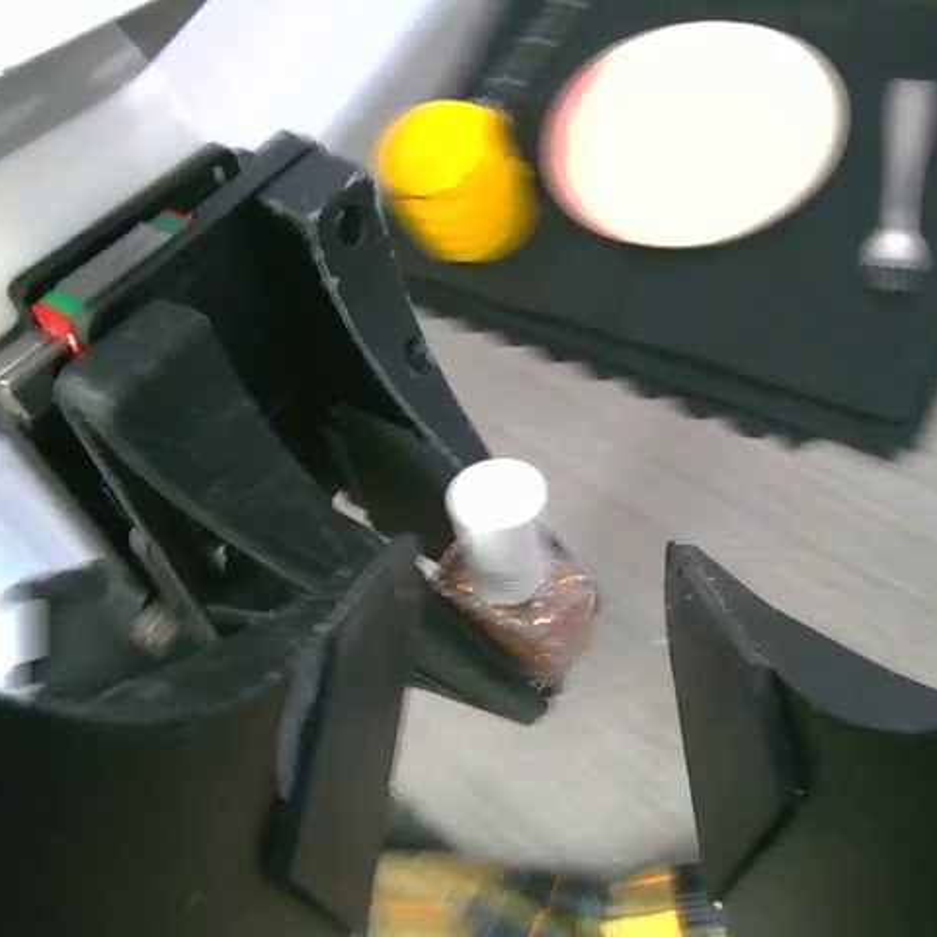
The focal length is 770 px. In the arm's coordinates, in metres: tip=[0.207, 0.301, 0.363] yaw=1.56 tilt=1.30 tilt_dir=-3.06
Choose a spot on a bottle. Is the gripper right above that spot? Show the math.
Bottle: at (508, 576)
Where the gripper would land: (539, 559)
Error right in the picture ≈ -0.008 m
Error up in the picture ≈ -0.001 m
Picture right, in the arm's axes = (cos(yaw), sin(yaw)) = (cos(1.56), sin(1.56)) = (0.011, 1.000)
Picture up, in the arm's axes = (-sin(yaw), cos(yaw)) = (-1.000, 0.011)
Move = error right * picture right + error up * picture up = -0.008 * (0.011, 1.000) + (-0.001) * (-1.000, 0.011) = (0.001, -0.008) m
Goal = tip + move = (0.207, 0.301) + (0.001, -0.008) = (0.208, 0.293) m
Length of the move = sqrt(0.001^2 + (-0.008)^2) = 0.008 m
Lined up (within 0.02 m)? 0.008 < 0.02, so yes
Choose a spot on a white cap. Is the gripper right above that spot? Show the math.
White cap: at (496, 498)
Where the gripper would land: (539, 559)
Error right in the picture ≈ -0.004 m
Error up in the picture ≈ 0.009 m
Picture right, in the arm's axes = (cos(yaw), sin(yaw)) = (cos(1.56), sin(1.56)) = (0.011, 1.000)
Picture up, in the arm's axes = (-sin(yaw), cos(yaw)) = (-1.000, 0.011)
Move = error right * picture right + error up * picture up = -0.004 * (0.011, 1.000) + 0.009 * (-1.000, 0.011) = (-0.009, -0.004) m
Goal = tip + move = (0.207, 0.301) + (-0.009, -0.004) = (0.198, 0.297) m
Length of the move = sqrt((-0.009)^2 + (-0.004)^2) = 0.010 m
Lined up (within 0.02 m)? 0.010 < 0.02, so yes
